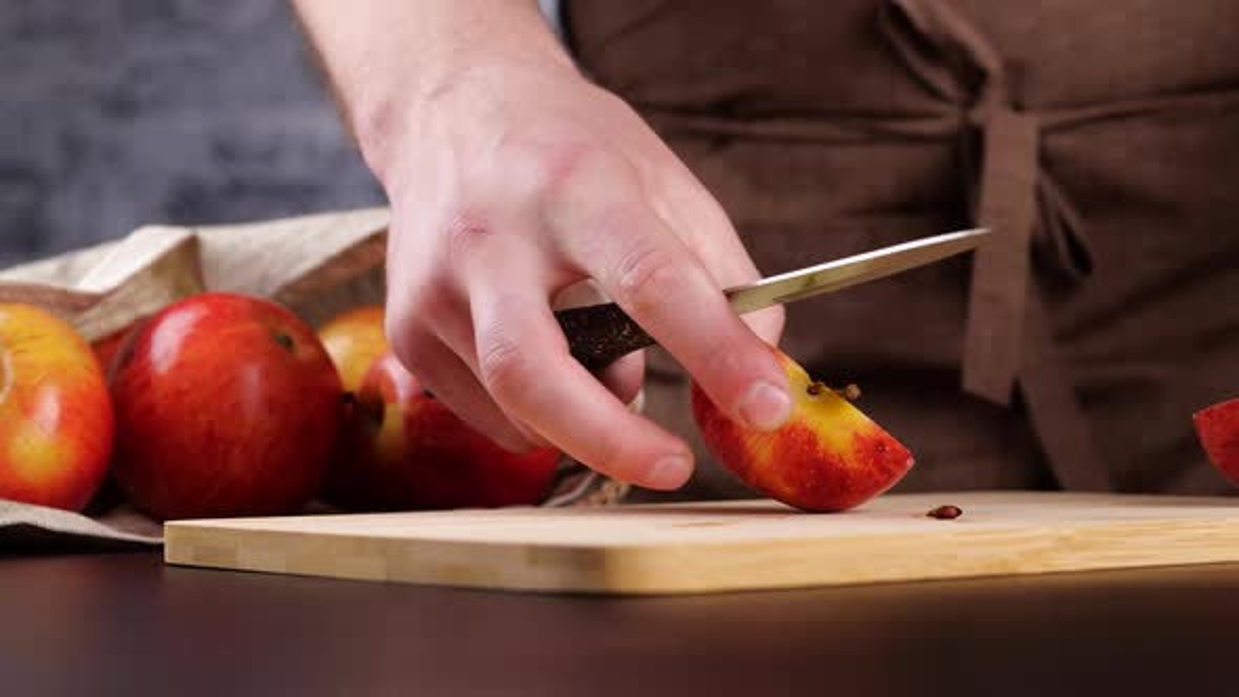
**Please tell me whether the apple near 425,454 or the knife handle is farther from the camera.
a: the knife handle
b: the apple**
b: the apple

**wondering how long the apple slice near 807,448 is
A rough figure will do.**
3 inches

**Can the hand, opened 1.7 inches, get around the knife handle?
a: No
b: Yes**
b: Yes

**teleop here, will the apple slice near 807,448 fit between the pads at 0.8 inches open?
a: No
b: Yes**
a: No

